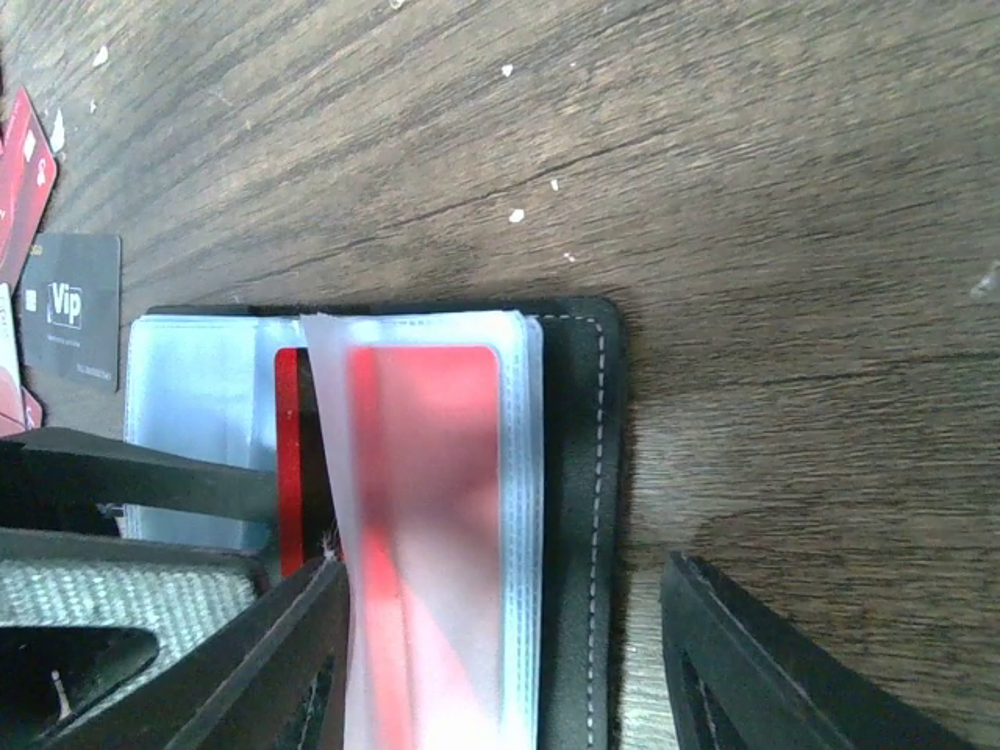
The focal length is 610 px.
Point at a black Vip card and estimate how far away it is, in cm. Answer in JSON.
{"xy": [71, 280], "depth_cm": 22.4}
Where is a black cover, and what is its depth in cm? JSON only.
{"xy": [585, 336], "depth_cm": 10.2}
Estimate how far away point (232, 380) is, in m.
0.15
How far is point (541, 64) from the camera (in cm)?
10.9
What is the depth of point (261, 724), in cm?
6.6
